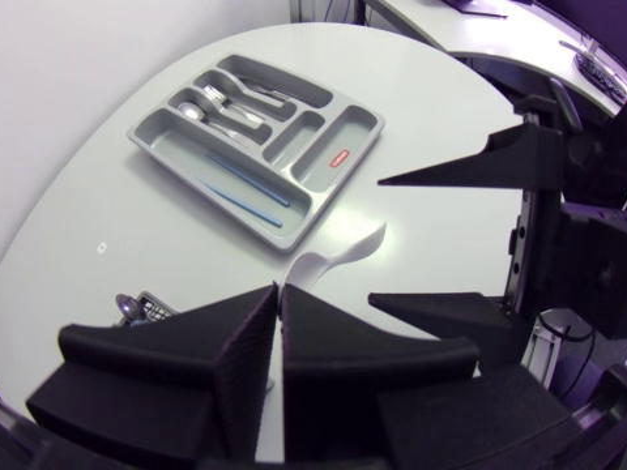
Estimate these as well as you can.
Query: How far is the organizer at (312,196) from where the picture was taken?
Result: The organizer at (312,196) sits about 39.0 centimetres away.
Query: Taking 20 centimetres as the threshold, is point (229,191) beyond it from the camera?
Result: Yep.
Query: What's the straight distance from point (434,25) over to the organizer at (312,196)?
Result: roughly 78.7 centimetres
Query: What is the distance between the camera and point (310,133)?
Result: Depth: 46.9 centimetres.
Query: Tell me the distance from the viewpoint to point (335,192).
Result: It's about 40.4 centimetres away.
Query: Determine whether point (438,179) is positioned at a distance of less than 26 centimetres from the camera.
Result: Yep.
